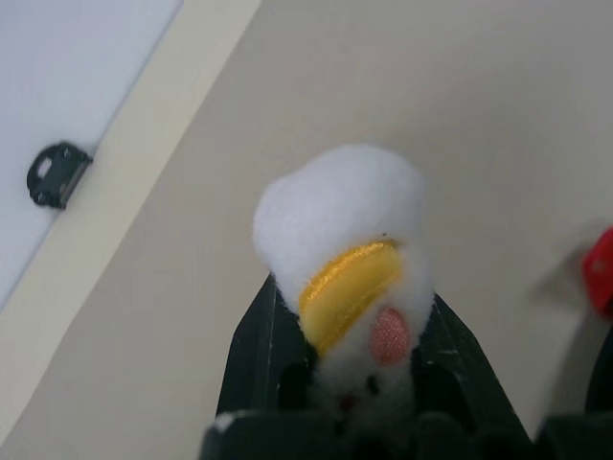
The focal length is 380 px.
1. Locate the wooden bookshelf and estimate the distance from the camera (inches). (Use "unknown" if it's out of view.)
unknown
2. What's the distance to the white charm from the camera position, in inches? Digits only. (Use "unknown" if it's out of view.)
2.4
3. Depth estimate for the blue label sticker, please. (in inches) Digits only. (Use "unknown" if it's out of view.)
unknown
